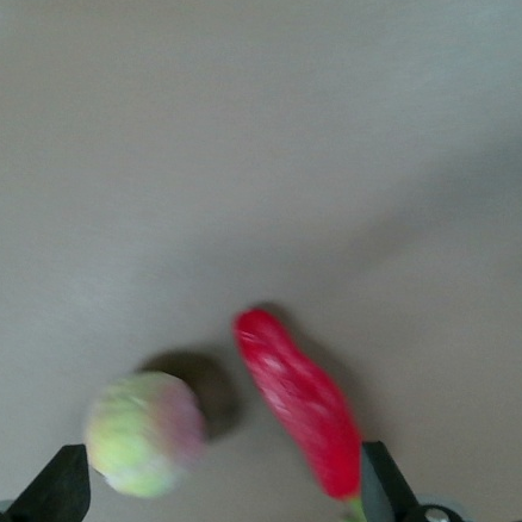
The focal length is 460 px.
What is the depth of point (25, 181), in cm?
32.1
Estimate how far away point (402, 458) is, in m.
0.311
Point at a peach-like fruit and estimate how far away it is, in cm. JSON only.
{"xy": [143, 434], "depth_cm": 27.5}
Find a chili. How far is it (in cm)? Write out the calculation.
Position in the image: (302, 402)
Endpoints: (279, 419), (334, 383)
Size in pixels = √((334 − 279)² + (419 − 383)²) = 66 px
True size ≈ 4.2 cm
Distance from the camera = focal length × true size / size in pixels = 460 × 4.2 / 66 = 29.3 cm
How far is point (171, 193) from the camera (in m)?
0.301
